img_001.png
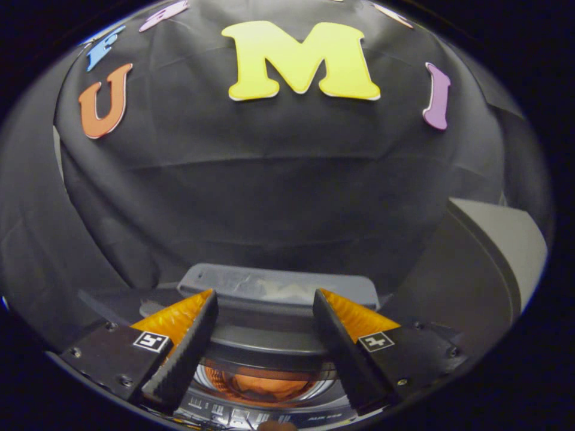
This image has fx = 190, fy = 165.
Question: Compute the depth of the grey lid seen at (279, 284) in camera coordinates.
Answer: The camera is 288mm from the grey lid seen at (279, 284).

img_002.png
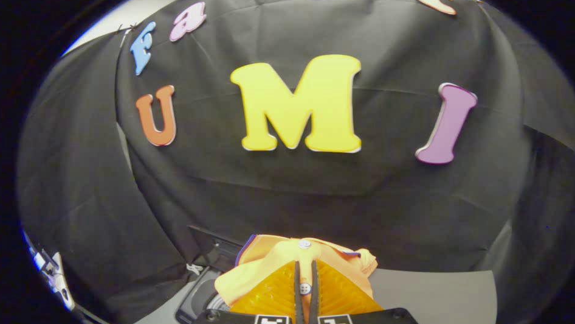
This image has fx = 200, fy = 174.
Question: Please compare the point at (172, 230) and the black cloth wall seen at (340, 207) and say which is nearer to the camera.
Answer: The closer one is the black cloth wall seen at (340, 207).

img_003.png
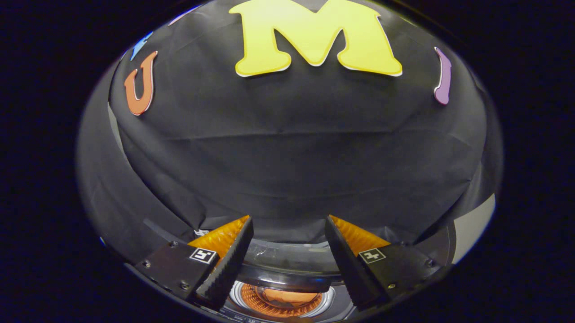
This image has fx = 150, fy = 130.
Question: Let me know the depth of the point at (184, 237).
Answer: It's about 718mm away.

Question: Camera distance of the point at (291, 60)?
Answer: Roughly 216mm.

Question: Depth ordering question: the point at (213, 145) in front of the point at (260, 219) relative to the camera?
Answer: Yep.

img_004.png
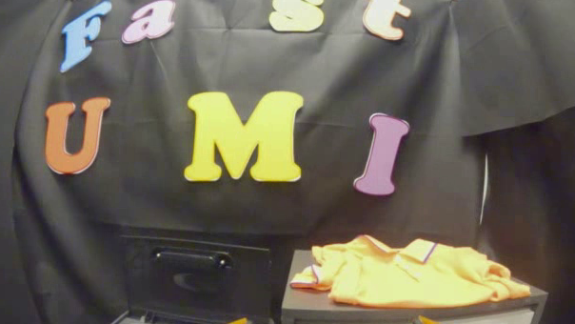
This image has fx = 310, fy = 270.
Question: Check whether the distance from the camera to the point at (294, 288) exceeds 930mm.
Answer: Nope.

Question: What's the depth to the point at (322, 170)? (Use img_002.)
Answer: 575mm, roughly.

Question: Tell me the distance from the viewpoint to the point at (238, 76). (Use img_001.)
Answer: Around 319mm.

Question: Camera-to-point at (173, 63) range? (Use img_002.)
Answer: It's roughly 574mm from the lens.

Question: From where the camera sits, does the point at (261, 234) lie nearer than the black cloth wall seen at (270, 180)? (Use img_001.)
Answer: Nope.

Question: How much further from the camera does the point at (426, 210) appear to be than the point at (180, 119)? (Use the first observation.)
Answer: 149mm behind.

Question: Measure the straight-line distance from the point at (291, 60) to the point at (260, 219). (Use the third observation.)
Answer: It's about 765mm.

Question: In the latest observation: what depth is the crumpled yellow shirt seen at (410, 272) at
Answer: 426mm from the camera.

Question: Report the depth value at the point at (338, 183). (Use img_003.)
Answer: I'd say 457mm.

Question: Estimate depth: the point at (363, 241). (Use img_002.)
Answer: I'd say 653mm.

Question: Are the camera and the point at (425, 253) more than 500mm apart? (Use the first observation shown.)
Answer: Yep.

